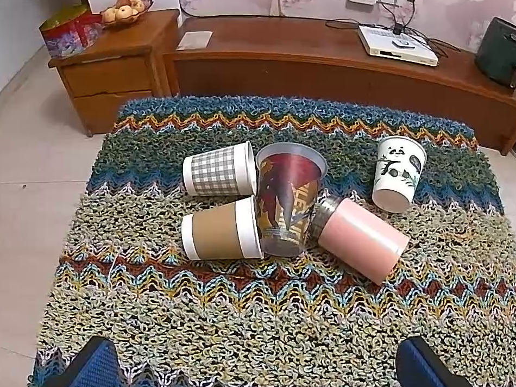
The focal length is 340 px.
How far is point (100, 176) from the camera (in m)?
0.47
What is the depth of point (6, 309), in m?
1.04
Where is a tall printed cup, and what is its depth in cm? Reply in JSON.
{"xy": [289, 201], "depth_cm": 35.6}
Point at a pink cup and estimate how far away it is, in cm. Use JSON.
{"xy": [361, 239], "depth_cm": 34.2}
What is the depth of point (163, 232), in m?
0.42
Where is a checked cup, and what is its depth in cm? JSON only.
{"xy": [220, 169], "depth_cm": 39.3}
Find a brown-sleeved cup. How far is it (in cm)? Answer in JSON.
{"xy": [222, 229], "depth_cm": 34.9}
